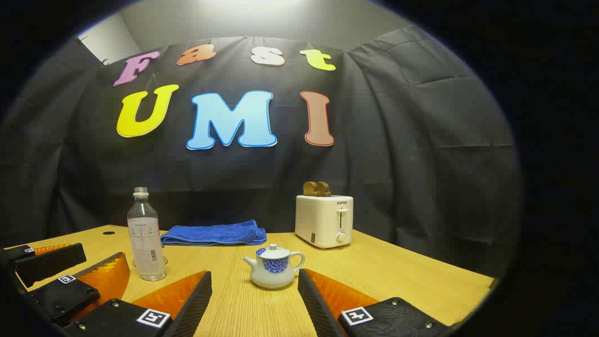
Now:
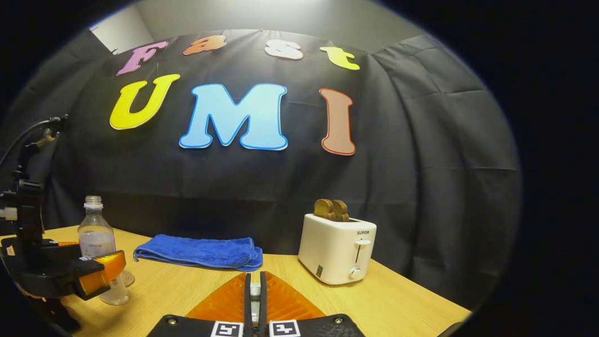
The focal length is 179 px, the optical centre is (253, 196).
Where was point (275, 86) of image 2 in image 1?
[263, 92]
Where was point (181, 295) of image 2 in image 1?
[208, 266]
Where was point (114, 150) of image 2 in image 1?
[125, 156]
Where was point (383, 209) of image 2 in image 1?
[363, 188]
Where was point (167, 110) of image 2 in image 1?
[170, 118]
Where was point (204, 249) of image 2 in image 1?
[217, 231]
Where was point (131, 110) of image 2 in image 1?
[137, 119]
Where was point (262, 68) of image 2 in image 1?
[250, 75]
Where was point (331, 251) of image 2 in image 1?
[319, 220]
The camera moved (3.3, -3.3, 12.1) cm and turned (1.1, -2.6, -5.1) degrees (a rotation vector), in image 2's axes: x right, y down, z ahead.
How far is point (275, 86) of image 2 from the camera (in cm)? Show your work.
Same point in image 1: (263, 92)
Lens distortion: too large to triangulate
Depth: about 55.1 cm
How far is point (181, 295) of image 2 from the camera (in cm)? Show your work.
Same point in image 1: (208, 266)
Lens distortion: too large to triangulate
Depth: about 27.5 cm
